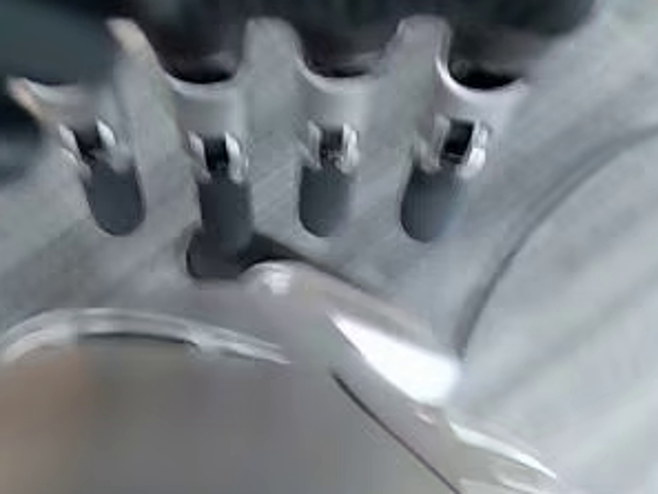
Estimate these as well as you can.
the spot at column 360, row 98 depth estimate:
0.164 m
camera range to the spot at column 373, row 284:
0.616 m
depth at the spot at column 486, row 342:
0.628 m
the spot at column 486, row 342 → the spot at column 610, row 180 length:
0.172 m
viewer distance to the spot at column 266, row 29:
0.639 m
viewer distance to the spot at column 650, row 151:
0.687 m
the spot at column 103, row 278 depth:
0.570 m
